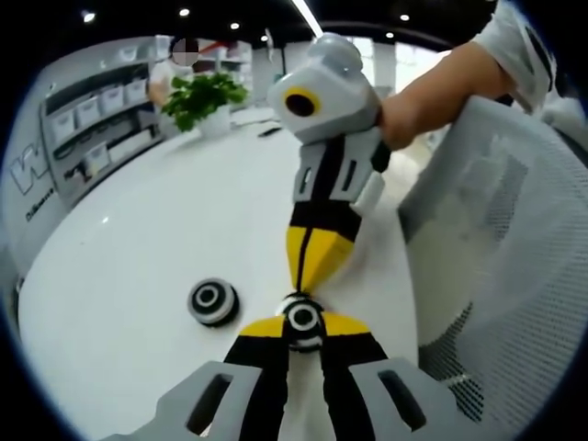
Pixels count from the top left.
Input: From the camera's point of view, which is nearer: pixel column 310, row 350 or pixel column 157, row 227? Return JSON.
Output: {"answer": "pixel column 310, row 350"}
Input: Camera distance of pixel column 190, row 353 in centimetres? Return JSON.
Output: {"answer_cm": 11.4}
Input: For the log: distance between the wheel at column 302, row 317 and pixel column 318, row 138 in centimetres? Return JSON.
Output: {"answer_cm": 14.1}
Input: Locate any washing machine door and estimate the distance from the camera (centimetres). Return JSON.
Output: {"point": null, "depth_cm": null}
